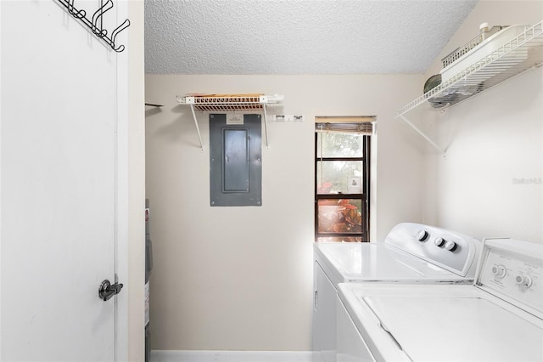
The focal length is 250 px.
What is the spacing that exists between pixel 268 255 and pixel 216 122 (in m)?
1.19

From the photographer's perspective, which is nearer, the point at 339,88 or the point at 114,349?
the point at 114,349

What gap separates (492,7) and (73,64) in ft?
6.86

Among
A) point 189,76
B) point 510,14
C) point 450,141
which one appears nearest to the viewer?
point 510,14

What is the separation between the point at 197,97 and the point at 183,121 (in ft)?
1.18

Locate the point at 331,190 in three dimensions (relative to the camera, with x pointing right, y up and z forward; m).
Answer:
(0.55, -0.09, 2.26)

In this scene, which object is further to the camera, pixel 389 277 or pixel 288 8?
pixel 288 8

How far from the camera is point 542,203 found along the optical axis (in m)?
1.13

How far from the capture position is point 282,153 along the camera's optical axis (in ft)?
6.76

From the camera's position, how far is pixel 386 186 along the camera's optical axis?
207cm

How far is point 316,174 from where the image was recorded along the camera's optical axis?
225 cm

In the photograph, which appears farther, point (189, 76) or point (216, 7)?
point (189, 76)

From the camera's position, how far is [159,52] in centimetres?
183

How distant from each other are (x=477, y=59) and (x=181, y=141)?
1.95 meters

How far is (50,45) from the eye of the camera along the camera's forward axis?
2.47 feet

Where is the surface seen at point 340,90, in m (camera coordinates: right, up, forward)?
(0.58, 0.75, 2.05)

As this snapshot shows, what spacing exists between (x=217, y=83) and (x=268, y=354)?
2267 mm

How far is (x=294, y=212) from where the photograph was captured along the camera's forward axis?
81.1 inches

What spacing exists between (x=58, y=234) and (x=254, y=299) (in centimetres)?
159

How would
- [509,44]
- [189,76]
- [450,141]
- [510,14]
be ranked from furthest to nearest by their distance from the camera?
1. [189,76]
2. [450,141]
3. [510,14]
4. [509,44]

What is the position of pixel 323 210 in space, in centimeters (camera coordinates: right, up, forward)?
(48, -27, 226)

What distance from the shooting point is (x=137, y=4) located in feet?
3.92

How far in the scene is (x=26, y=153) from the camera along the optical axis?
69 cm
